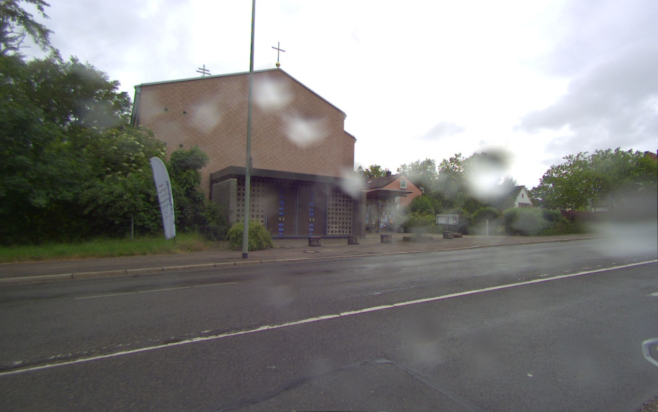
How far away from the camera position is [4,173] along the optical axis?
12007 millimetres

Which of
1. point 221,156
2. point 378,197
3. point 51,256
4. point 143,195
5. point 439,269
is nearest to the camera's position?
point 439,269

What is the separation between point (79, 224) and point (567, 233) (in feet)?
93.7

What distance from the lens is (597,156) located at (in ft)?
180

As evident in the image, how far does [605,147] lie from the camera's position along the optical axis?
180 ft

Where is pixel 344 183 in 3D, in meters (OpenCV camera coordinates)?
(0.92, -1.74, 24.23)

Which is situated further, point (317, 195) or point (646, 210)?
point (646, 210)

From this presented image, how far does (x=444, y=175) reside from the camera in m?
52.6

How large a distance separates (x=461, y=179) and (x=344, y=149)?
141 ft

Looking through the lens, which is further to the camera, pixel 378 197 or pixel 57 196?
pixel 378 197

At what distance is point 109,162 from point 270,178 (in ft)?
28.0

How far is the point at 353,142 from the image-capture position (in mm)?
32607

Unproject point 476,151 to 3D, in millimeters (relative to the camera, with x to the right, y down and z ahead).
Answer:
(30881, -11724, 71953)

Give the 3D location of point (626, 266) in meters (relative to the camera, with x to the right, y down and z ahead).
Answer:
(7.94, 1.50, 9.07)

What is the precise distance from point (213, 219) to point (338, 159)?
13.5 metres

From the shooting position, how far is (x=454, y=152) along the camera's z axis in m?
71.8

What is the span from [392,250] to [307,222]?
9301mm

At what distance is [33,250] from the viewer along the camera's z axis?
10.8 m

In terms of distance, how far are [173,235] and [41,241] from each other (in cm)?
535

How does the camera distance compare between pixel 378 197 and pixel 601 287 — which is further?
pixel 378 197

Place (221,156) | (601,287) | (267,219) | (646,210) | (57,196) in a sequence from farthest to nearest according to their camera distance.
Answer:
(646,210)
(221,156)
(267,219)
(57,196)
(601,287)

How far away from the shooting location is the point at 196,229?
1720 centimetres

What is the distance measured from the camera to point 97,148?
52.1 feet
